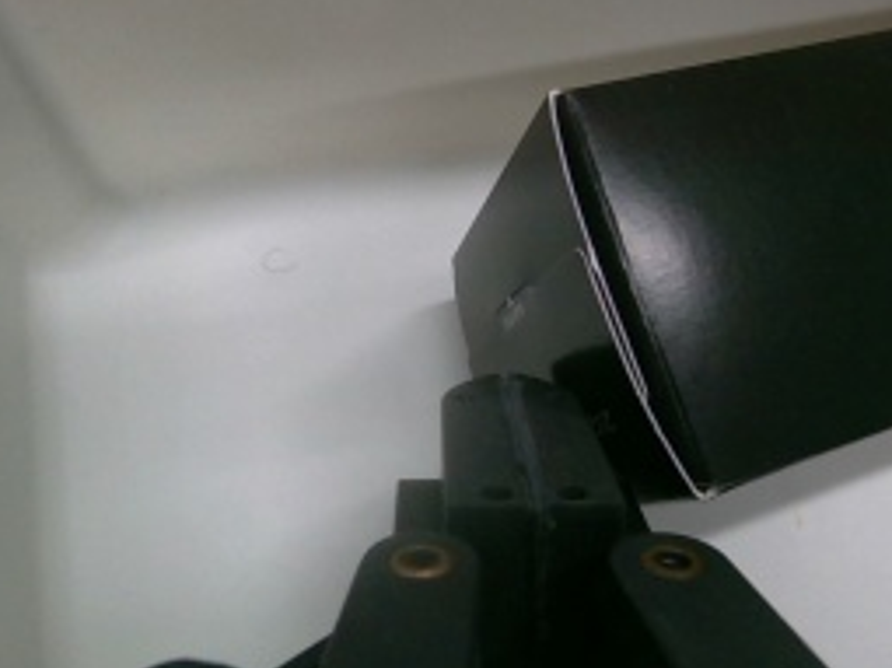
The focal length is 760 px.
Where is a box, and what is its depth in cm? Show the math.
Position in the image: (802, 239)
Edges: (797, 51), (868, 432)
Apparent size = √((868 − 797)² + (432 − 51)²) = 388 px
True size ≈ 4.5 cm
Distance from the camera = focal length × true size ÷ apparent size = 760 × 4.5 ÷ 388 = 8.8 cm
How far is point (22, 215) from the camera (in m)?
0.13
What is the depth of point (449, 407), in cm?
9.7
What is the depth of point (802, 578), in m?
0.15
